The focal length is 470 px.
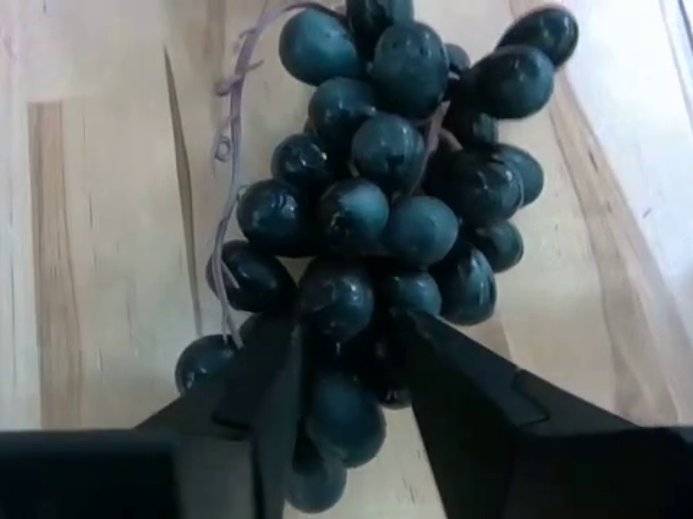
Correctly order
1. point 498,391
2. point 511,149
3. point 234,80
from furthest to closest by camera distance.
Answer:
point 234,80 > point 511,149 > point 498,391

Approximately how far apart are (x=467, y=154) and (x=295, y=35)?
51 mm

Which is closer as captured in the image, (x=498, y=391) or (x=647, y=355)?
(x=498, y=391)

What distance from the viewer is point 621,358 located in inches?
5.61

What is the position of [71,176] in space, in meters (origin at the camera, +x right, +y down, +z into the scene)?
(-0.083, -0.025, 0.135)

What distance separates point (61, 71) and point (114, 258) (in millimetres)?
65

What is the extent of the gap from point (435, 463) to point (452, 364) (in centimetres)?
2.3

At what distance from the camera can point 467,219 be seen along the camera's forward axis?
118mm

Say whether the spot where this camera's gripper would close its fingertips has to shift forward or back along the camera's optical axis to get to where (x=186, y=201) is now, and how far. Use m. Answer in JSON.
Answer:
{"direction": "forward", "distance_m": 0.028}

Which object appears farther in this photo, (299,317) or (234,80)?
(234,80)

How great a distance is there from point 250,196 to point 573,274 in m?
0.10

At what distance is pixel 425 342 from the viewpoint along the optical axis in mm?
90

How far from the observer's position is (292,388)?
0.09 metres

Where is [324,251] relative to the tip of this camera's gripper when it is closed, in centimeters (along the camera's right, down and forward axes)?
(-0.9, -2.0, 0.3)

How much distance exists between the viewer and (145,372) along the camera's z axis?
12.6 centimetres

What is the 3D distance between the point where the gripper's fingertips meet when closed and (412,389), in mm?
17

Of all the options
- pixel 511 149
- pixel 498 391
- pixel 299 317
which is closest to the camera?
pixel 498 391

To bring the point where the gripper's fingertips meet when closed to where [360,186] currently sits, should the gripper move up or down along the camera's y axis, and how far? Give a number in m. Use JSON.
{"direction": "up", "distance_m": 0.034}

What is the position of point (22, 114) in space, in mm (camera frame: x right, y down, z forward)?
(-100, -45, 137)

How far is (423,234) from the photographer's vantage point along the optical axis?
10.5 centimetres

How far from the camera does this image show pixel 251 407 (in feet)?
0.21

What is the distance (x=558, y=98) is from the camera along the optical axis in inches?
6.29

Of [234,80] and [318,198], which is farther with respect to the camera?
[234,80]

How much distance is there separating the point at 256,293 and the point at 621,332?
4.30 inches

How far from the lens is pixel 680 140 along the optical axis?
6.36 inches

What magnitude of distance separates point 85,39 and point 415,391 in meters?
0.15

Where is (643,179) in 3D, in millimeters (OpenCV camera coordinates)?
(95, -26, 157)
